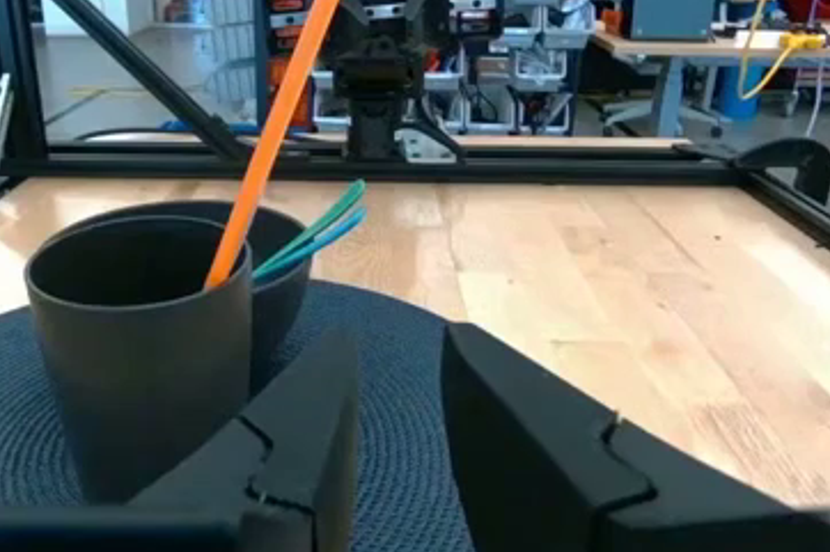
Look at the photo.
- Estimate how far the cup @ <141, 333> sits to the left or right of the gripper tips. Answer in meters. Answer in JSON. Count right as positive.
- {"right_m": -0.066}
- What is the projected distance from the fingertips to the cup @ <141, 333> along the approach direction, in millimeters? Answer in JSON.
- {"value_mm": 106}
